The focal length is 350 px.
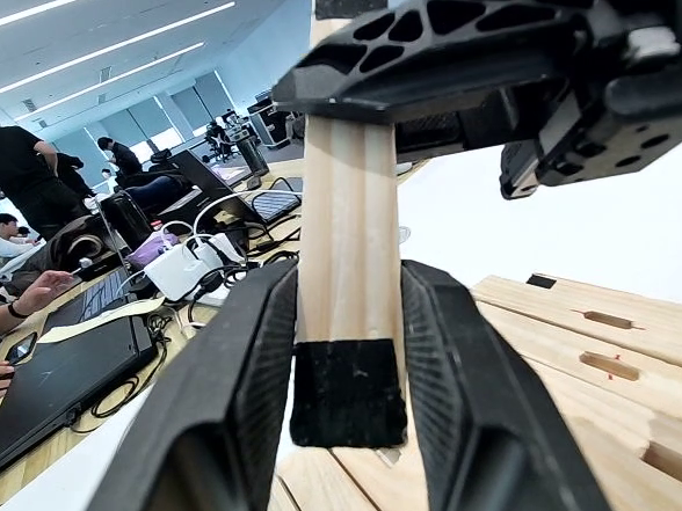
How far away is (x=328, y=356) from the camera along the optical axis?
88mm

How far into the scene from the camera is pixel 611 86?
0.089 meters

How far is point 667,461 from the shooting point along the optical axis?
0.159m

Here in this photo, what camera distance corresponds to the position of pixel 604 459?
166 mm

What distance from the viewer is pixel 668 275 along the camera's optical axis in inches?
10.65

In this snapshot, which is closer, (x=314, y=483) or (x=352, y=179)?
(x=352, y=179)

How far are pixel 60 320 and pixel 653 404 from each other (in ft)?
3.731

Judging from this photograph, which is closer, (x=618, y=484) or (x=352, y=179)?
(x=352, y=179)

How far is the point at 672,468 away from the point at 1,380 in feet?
3.200

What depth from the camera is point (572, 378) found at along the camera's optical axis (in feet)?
0.667

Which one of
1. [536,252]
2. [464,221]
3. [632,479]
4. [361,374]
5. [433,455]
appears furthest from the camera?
[464,221]

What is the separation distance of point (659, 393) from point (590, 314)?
0.209 ft

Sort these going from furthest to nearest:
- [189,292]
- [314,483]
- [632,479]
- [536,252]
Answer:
[189,292]
[536,252]
[314,483]
[632,479]

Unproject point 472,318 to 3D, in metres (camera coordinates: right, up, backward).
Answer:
(0.026, -0.012, -0.068)

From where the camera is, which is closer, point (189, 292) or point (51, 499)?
point (51, 499)

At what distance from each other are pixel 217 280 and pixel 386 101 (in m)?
0.548

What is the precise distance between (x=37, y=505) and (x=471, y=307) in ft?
1.688

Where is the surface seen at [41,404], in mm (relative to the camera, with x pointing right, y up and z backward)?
(-433, -217, -516)

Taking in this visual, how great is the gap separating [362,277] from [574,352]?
195 mm

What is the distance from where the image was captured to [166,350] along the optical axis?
0.547m

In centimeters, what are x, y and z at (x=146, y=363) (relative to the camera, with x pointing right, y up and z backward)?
(-28.9, -16.1, -53.3)

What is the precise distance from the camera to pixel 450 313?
0.225ft

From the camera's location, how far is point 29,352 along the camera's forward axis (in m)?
0.806
